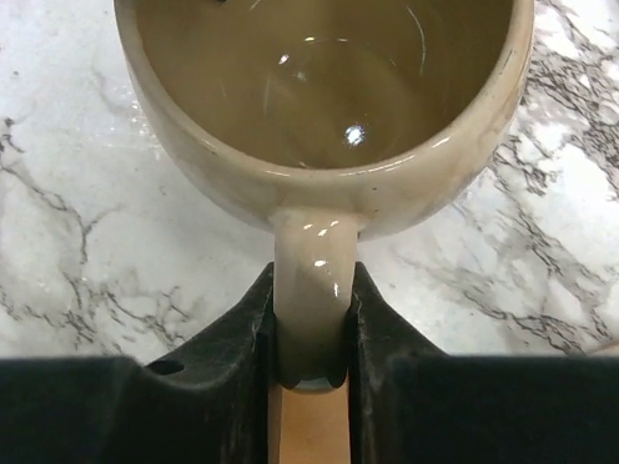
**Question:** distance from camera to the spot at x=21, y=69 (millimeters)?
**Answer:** 201 mm

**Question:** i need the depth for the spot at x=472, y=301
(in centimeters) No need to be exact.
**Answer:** 20 cm

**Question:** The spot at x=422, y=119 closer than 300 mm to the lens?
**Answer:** Yes

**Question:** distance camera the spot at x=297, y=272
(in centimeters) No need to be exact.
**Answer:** 10 cm

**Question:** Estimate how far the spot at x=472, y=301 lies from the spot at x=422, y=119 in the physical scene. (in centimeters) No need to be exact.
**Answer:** 9 cm

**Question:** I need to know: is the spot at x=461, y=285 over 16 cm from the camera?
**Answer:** Yes

